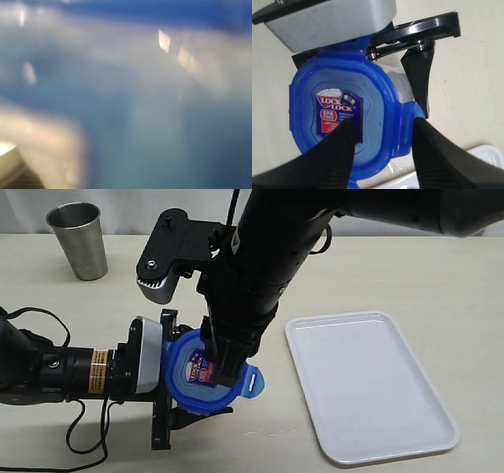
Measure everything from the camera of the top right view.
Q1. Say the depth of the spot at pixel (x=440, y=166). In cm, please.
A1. Approx. 7.1 centimetres

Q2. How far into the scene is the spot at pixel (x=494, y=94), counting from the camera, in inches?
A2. Approx. 12.4 inches

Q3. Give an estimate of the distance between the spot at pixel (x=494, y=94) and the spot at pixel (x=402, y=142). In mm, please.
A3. Approx. 266 millimetres

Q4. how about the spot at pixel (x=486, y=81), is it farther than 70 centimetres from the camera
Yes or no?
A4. No

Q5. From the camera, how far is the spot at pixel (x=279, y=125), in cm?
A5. Approx. 27.7 centimetres

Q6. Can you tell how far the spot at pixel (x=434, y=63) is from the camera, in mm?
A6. Approx. 301 millimetres

